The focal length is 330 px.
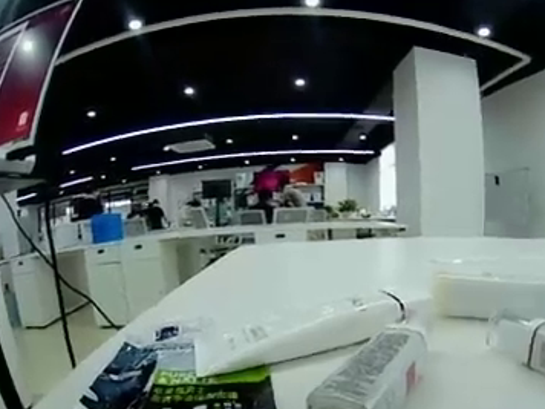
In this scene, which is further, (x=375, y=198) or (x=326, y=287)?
(x=375, y=198)

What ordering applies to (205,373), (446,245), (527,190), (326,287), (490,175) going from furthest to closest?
(490,175) > (527,190) > (446,245) > (326,287) > (205,373)

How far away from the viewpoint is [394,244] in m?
0.853

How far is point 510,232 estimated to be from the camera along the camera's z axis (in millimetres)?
2794

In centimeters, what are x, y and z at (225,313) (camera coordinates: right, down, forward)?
(-4.9, 10.5, 30.8)

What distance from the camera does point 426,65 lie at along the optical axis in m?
2.769

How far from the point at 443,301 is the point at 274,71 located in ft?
13.220

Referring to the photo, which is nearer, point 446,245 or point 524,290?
point 524,290

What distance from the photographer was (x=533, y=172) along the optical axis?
2532mm

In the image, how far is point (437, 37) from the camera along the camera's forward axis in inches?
107.53

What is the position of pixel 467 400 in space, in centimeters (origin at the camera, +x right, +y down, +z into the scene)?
(9.2, 9.3, 11.4)

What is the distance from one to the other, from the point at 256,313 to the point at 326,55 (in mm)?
3719

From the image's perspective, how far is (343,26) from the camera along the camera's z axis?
289.4 cm

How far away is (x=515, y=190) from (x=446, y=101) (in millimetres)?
1245

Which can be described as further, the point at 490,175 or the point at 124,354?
the point at 490,175

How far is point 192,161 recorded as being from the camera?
5909 millimetres

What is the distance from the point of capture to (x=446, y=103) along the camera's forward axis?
2718 millimetres

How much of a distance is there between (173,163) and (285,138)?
210.6 centimetres

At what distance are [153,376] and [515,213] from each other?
3674mm

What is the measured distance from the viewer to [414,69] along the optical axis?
2829 millimetres

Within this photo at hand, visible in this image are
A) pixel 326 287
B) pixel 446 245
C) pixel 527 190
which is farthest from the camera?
pixel 527 190

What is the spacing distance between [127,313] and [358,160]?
4.485 m

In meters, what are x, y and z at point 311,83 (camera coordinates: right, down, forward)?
(0.432, -1.643, 4.140)
